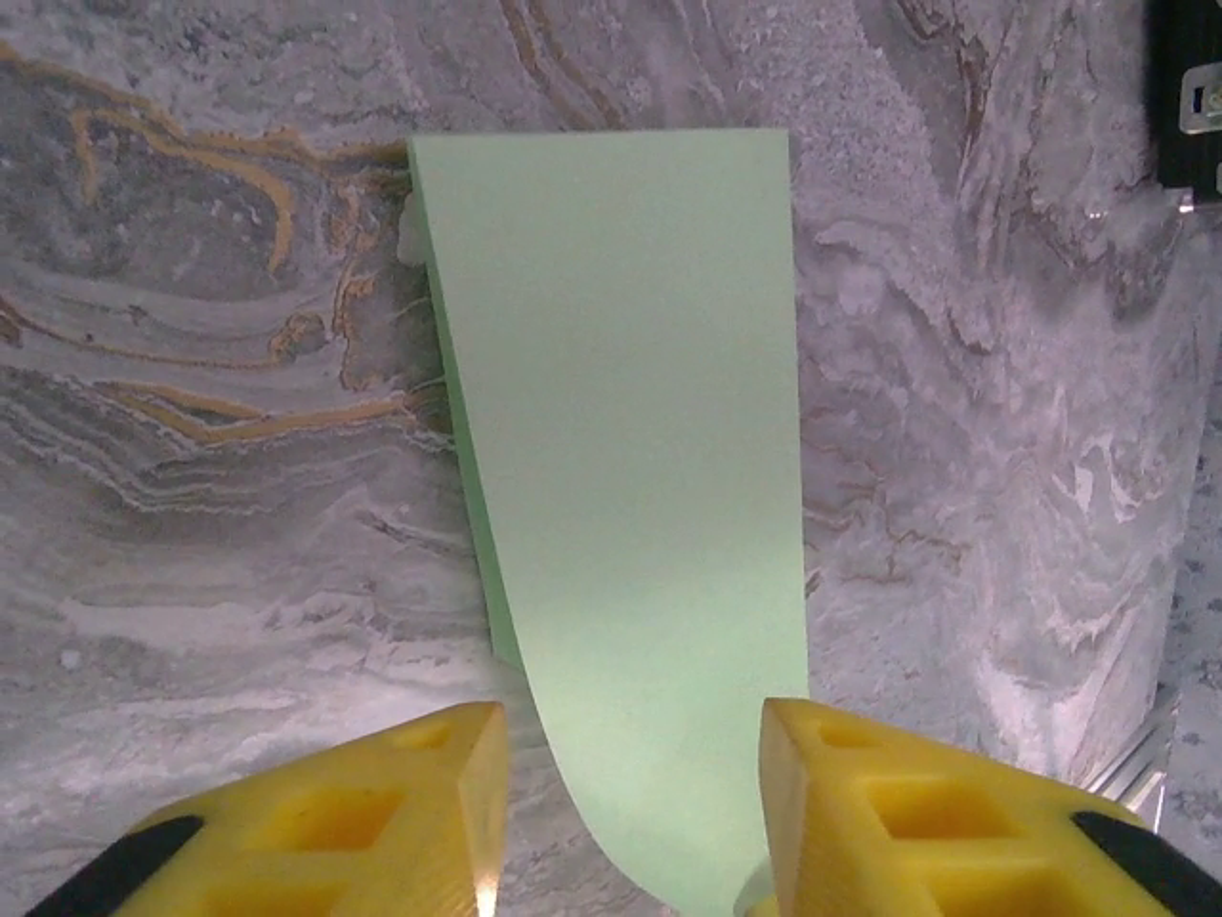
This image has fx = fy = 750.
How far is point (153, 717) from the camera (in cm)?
11.5
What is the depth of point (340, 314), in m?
0.123
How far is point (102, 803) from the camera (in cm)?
11.2
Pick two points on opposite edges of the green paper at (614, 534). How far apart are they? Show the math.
True size ≈ 17.2 cm
Opposite edges: (598, 136), (628, 875)
Size in pixels = √((628 - 598)² + (875 - 136)²) = 740 px
